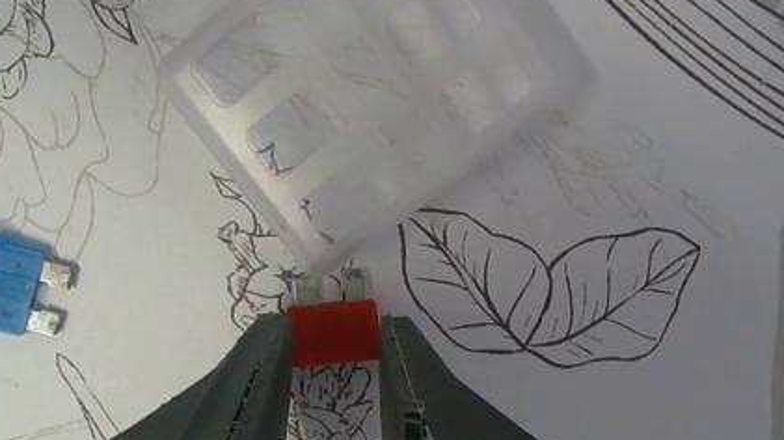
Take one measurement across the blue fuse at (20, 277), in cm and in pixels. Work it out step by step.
True size ≈ 1.9 cm
Endpoints: (8, 333), (28, 242)
Apparent size = √((28 - 8)² + (333 - 242)²) = 93 px
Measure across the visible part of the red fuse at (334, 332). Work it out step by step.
True size ≈ 1.2 cm
Endpoints: (332, 303), (338, 363)
Apparent size = √((338 - 332)² + (363 - 303)²) = 60 px
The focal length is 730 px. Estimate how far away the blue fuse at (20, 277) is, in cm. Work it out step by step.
Distance = focal length · true size / apparent size = 730 · 1.9 / 93 = 14.9 cm
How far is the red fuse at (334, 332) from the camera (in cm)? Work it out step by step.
Distance = focal length · true size / apparent size = 730 · 1.2 / 60 = 14.6 cm
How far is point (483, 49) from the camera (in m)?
0.149
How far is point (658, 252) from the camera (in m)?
0.156
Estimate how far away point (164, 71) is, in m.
0.147
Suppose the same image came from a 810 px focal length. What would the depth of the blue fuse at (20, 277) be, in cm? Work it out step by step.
Distance = focal length · true size / apparent size = 810 · 1.9 / 93 = 16.5 cm
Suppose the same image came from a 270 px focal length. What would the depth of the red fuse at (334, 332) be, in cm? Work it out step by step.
Distance = focal length · true size / apparent size = 270 · 1.2 / 60 = 5.4 cm
